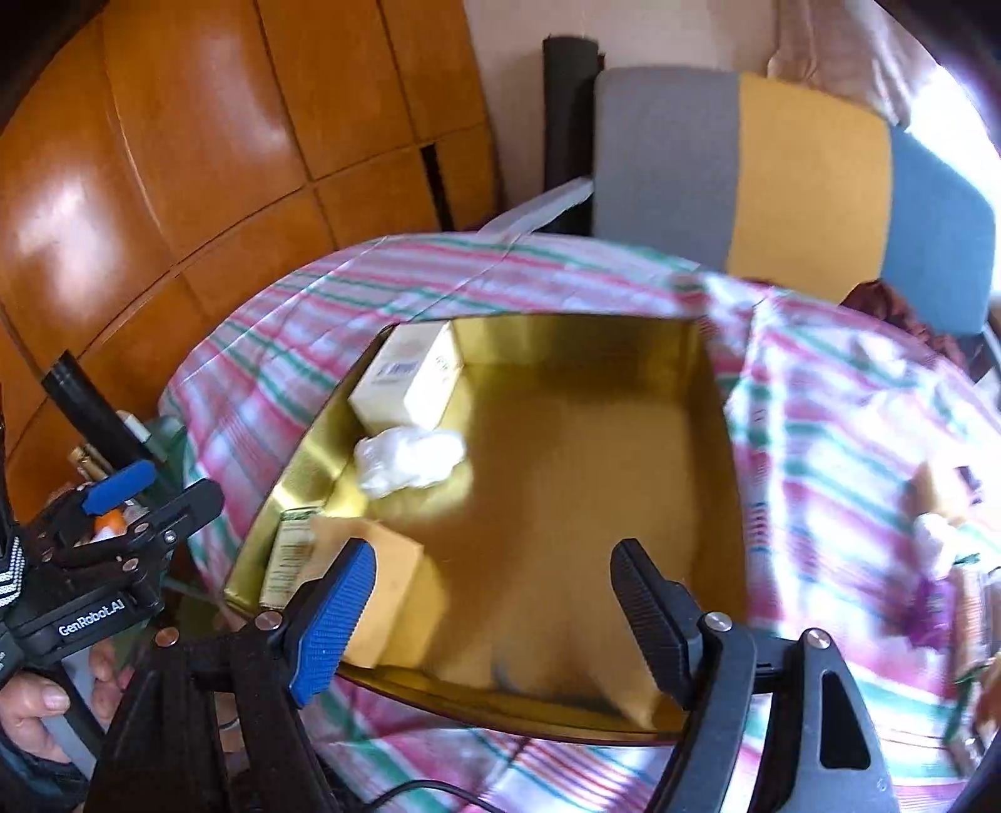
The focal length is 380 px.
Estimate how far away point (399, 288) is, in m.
0.515
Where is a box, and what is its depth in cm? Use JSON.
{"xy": [405, 388], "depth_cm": 27.0}
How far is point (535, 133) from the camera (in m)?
1.038
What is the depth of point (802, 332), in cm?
29.9
